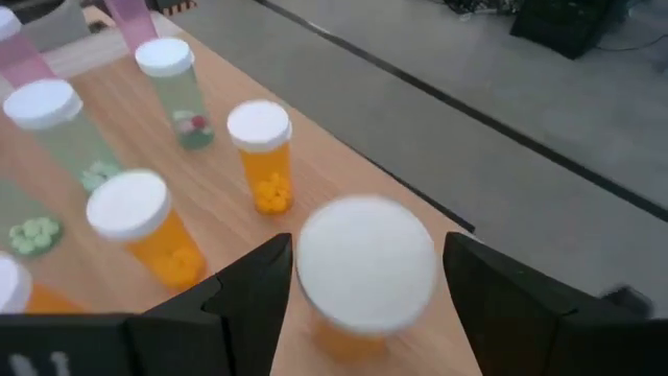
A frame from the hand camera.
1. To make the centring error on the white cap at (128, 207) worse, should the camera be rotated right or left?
right
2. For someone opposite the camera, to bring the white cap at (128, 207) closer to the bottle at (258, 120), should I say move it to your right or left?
left
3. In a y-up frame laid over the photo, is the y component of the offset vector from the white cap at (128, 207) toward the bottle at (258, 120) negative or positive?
positive
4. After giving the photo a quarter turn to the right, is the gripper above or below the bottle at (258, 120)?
below
